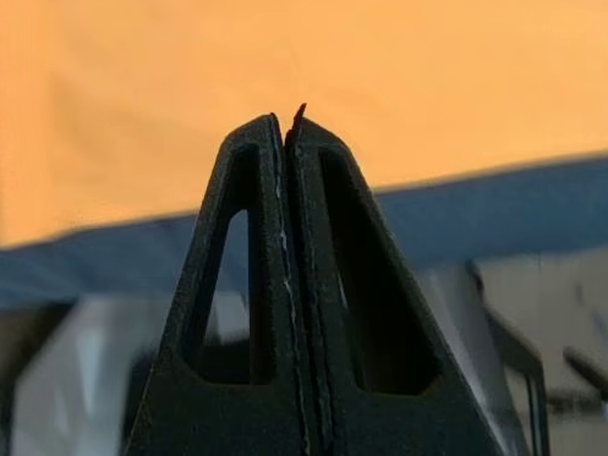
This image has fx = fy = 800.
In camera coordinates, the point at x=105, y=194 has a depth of 28.2 centimeters.
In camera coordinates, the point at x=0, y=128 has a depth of 26.1 centimeters.
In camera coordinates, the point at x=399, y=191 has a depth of 35.5 centimeters.
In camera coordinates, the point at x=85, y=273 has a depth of 33.1 centimeters.
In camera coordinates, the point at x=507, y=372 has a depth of 82.3 centimeters.
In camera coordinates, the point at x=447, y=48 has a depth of 33.2 centimeters.
